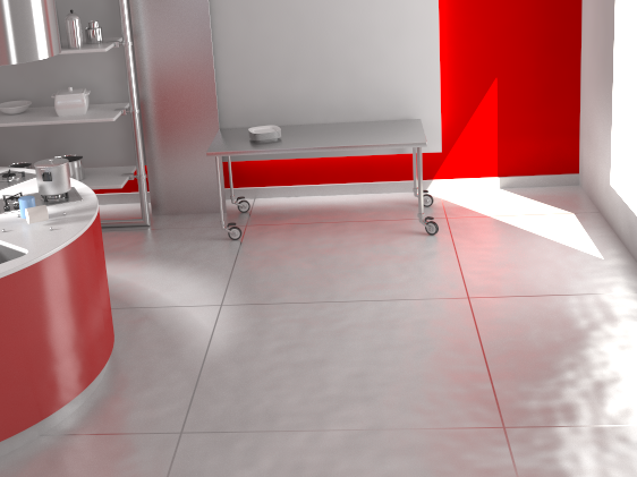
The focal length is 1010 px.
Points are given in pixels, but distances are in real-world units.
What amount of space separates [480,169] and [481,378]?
326 cm

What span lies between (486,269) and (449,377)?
4.95ft

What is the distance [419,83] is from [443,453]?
3.74 m

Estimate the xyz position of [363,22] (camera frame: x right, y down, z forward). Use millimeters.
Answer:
(335, -1619, 7464)

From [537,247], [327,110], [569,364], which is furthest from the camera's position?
[327,110]

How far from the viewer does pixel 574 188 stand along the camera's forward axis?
26.4ft

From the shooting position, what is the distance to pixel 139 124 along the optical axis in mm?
7469

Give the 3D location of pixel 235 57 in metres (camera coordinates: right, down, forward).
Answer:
(-0.63, -1.38, 7.58)

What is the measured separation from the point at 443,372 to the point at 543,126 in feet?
11.0

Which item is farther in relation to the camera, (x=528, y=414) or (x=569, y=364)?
(x=569, y=364)

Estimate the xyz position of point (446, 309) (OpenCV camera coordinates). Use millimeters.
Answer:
(744, 415, 5979)

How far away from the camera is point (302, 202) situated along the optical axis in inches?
319

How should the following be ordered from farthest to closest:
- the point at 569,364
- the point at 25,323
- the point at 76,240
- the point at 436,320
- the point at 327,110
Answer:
the point at 327,110 → the point at 436,320 → the point at 569,364 → the point at 76,240 → the point at 25,323

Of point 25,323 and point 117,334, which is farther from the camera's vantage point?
point 117,334

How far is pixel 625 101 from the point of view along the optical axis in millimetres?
6904

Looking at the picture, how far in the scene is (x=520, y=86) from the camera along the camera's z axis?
25.9 feet

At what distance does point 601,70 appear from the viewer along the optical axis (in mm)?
7179

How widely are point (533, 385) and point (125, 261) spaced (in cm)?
315

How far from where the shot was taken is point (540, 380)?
16.8 ft

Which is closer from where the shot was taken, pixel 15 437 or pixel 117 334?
pixel 15 437

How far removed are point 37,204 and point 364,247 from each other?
8.16ft

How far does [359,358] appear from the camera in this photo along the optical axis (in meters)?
5.44

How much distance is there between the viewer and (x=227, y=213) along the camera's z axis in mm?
7922
